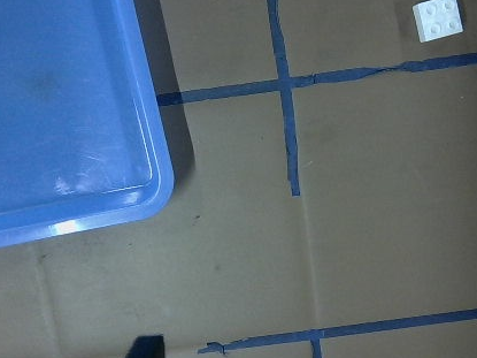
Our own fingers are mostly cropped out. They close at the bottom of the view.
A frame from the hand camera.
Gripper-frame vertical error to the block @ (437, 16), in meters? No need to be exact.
The gripper should go 0.14 meters up.
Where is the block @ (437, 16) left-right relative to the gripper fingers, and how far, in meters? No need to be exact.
It's 0.11 meters right.
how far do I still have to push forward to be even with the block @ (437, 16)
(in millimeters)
Roughly 292 millimeters ahead of the tips.
